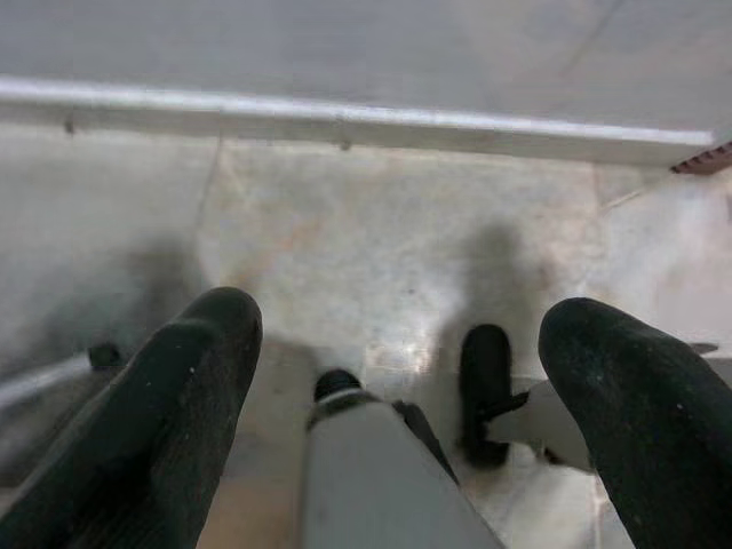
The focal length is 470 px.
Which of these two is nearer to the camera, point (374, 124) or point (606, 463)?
point (606, 463)

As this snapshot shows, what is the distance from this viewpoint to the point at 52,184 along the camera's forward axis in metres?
0.62

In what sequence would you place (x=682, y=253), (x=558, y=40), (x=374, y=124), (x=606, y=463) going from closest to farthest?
(x=606, y=463), (x=558, y=40), (x=374, y=124), (x=682, y=253)

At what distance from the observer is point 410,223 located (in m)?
0.66

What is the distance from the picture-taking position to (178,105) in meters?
0.57

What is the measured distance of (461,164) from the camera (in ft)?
2.21

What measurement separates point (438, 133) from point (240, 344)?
0.58 m

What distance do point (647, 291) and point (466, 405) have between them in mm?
327

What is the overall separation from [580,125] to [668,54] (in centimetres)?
15.4

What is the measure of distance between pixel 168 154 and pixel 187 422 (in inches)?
25.81

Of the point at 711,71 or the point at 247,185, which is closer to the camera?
the point at 711,71

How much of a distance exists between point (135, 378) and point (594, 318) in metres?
0.08

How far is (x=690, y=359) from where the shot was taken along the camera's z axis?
7.0 cm

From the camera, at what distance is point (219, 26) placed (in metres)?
0.43

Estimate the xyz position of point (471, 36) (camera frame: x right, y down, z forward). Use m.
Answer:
(0.096, -0.225, 0.436)

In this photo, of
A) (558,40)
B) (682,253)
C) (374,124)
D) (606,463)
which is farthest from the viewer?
(682,253)

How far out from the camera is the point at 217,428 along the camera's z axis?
3.02 inches

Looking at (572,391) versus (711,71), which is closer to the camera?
(572,391)

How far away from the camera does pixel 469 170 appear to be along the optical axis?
2.212 feet

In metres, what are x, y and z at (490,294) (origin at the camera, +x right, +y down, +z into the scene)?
(0.172, 0.032, 0.665)

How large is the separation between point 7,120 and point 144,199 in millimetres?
206

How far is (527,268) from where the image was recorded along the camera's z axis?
67.3cm

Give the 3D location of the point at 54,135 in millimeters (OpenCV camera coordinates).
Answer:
(-434, -188, 626)
